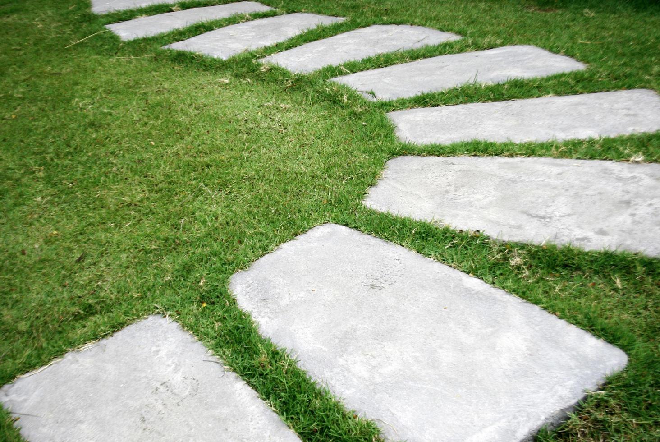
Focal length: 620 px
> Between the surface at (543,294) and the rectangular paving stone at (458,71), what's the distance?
3.4 ft
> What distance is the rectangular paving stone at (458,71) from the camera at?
6.8 ft
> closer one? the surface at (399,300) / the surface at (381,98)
The surface at (399,300)
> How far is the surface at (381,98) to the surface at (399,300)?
2.9 ft
